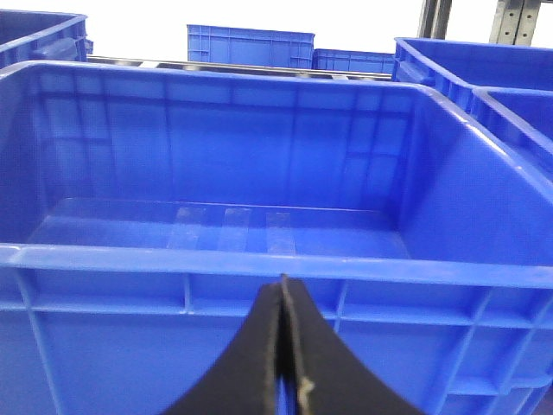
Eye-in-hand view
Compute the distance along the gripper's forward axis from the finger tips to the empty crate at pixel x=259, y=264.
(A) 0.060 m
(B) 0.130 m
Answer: A
